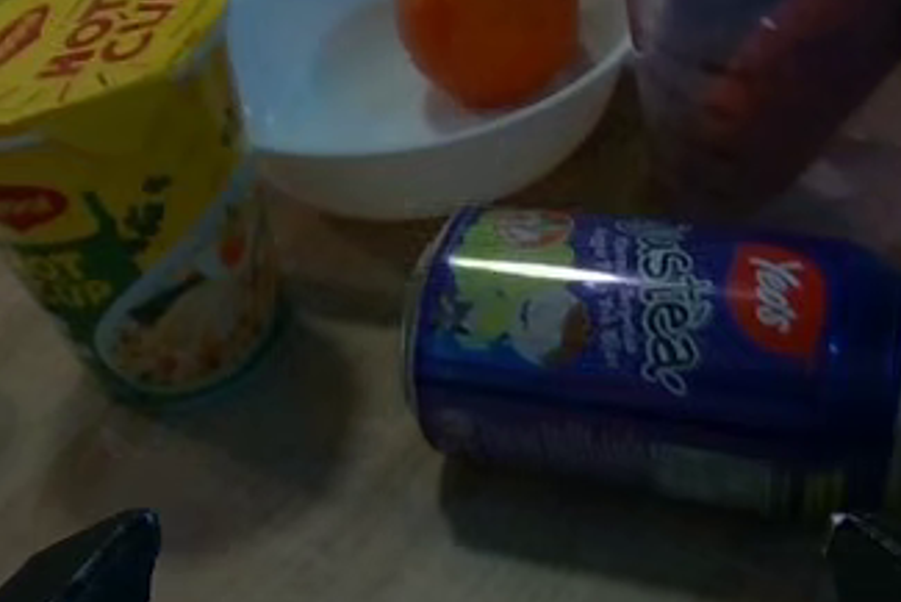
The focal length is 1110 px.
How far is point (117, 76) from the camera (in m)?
0.265
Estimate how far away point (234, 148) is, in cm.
30.2
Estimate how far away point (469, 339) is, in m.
0.264
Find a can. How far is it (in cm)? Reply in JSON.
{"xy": [711, 364], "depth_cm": 24.3}
